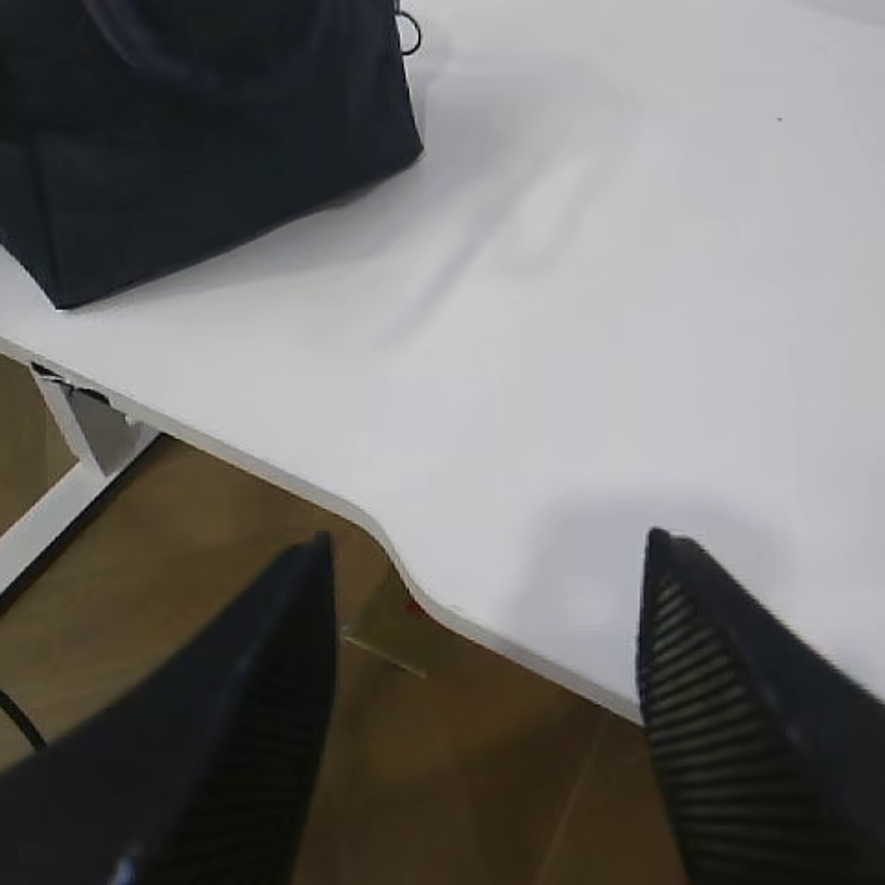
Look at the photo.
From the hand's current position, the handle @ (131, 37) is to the left.
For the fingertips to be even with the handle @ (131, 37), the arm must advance 11.3 in.
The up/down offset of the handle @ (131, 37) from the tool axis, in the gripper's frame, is 2.3 in up.
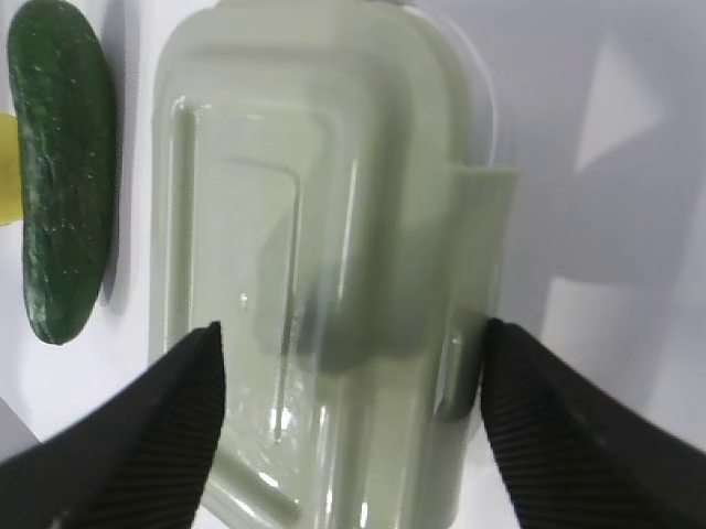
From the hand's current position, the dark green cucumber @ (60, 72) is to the left.
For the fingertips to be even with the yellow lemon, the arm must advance 8.4 in.
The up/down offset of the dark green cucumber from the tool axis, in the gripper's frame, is 1.7 in up.
